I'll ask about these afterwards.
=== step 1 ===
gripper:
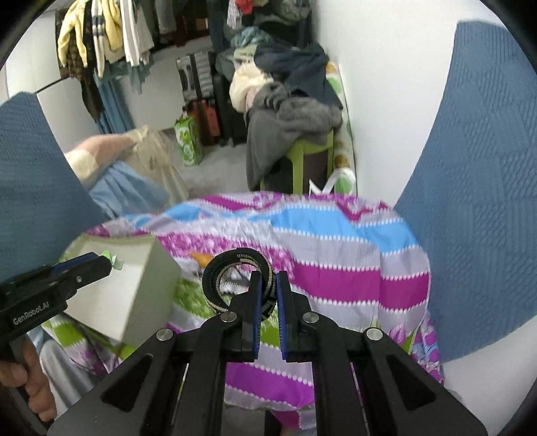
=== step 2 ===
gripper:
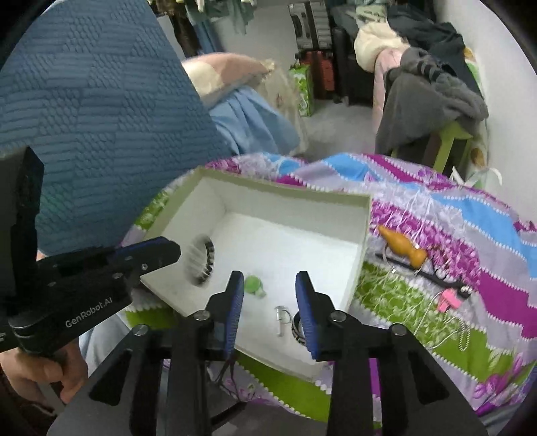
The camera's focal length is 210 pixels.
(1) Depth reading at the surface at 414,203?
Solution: 26.9cm
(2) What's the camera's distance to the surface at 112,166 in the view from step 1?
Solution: 50.0cm
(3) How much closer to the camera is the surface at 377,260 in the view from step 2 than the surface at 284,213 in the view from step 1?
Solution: 18.4cm
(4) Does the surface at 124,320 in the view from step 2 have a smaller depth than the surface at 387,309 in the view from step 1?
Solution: Yes
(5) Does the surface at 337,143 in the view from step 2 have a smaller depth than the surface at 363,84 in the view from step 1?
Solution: No
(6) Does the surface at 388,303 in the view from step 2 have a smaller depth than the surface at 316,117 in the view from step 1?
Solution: Yes
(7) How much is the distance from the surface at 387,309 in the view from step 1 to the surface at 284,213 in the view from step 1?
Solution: 28.2cm
